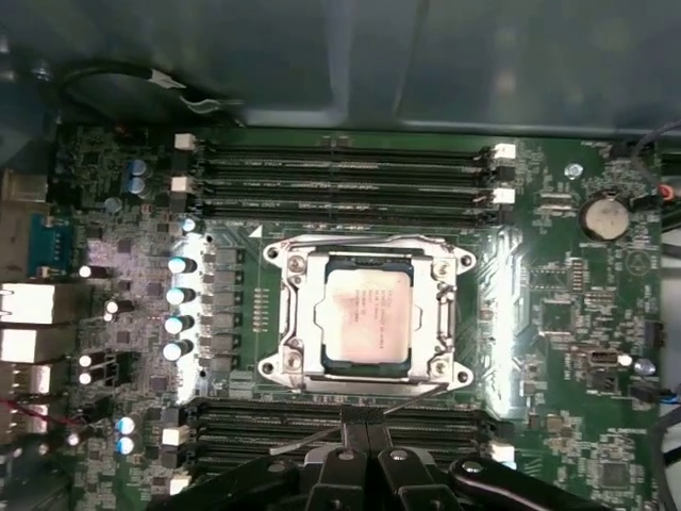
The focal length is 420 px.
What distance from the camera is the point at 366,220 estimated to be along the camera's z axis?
0.204 meters

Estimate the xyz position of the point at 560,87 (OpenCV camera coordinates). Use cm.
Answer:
(8.6, -6.6, 16.1)

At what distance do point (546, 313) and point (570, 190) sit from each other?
2.44 inches

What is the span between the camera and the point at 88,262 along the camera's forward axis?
8.23 inches

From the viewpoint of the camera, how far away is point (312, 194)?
0.675 ft

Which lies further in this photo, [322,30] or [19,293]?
[19,293]

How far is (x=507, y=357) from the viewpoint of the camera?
203 millimetres

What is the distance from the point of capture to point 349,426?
140 mm

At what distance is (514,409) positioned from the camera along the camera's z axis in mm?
202

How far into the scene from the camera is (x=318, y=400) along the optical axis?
7.96 inches

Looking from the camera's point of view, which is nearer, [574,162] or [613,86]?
[613,86]

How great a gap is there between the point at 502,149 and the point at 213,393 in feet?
0.584

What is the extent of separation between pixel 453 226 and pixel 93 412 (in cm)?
18.9

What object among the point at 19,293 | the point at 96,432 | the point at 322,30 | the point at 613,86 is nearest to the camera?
the point at 322,30

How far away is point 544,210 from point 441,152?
58mm

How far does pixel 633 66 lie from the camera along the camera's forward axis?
0.471 ft

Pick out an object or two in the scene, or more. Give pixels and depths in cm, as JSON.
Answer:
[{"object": "cpu", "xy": [366, 317], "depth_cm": 19.7}]

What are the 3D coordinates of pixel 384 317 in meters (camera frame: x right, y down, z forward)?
(0.022, 0.027, 0.197)
